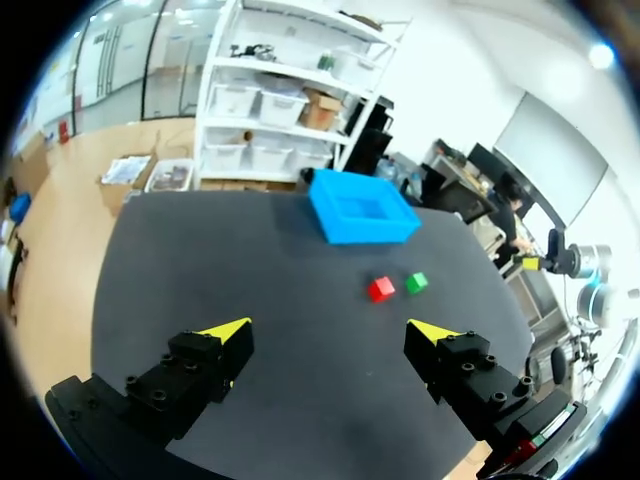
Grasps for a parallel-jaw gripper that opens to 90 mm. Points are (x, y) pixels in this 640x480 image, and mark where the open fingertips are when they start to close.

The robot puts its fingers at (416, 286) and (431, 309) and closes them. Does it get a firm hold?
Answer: No

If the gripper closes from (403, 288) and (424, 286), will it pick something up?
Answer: Yes

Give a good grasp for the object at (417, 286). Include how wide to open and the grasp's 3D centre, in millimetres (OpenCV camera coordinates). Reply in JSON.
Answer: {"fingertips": [[406, 274], [421, 297]], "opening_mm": 60, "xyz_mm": [179, 86, 414]}

